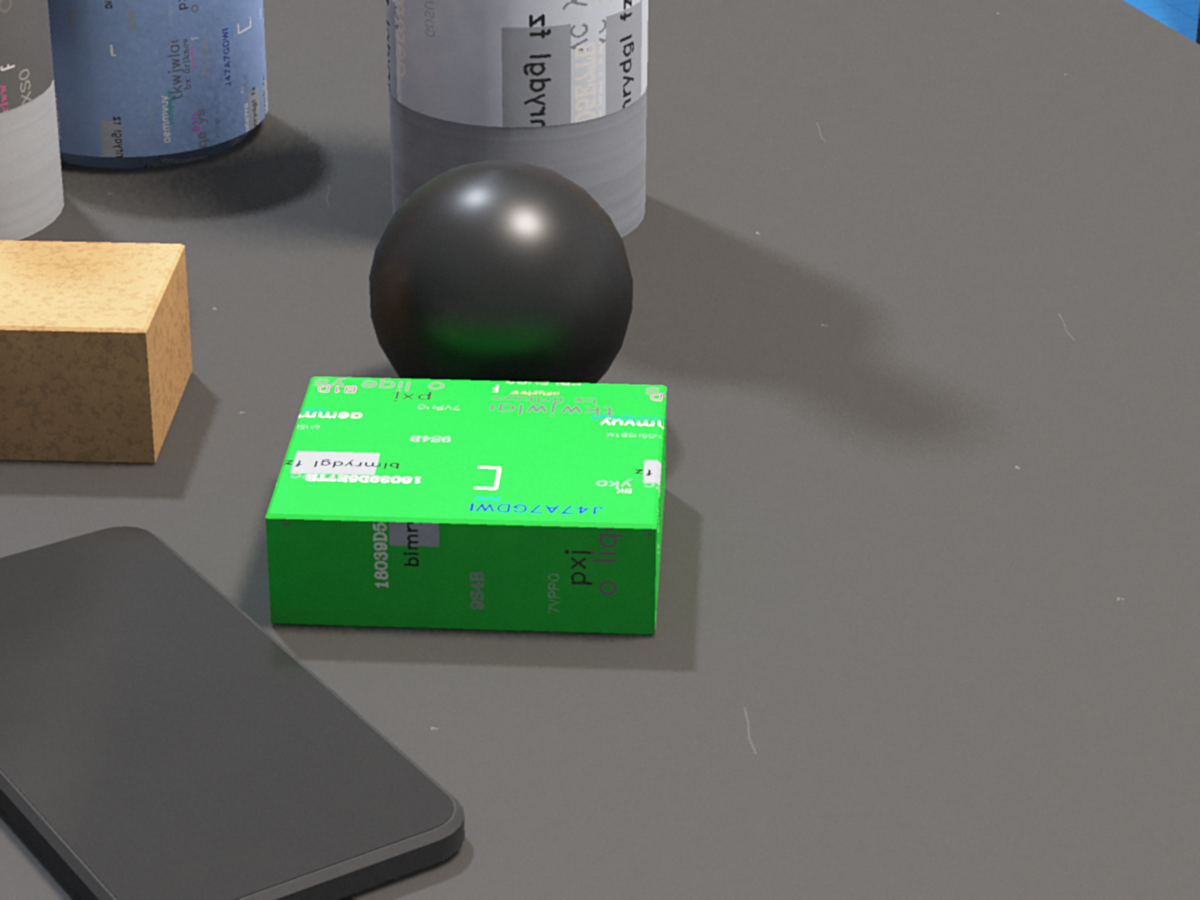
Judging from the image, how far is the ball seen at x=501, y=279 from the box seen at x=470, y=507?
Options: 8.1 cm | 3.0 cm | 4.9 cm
8.1 cm
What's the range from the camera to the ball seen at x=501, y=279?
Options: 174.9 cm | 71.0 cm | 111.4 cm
71.0 cm
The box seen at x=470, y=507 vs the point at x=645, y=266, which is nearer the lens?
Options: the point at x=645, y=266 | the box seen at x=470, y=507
the box seen at x=470, y=507
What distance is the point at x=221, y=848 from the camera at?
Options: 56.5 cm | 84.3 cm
56.5 cm
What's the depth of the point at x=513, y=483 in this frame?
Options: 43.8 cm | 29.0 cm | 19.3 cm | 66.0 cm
66.0 cm
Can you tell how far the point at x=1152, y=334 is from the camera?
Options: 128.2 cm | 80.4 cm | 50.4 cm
80.4 cm
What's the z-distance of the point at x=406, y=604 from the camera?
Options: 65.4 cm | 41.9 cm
65.4 cm
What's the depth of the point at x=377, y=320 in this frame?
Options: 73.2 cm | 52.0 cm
73.2 cm
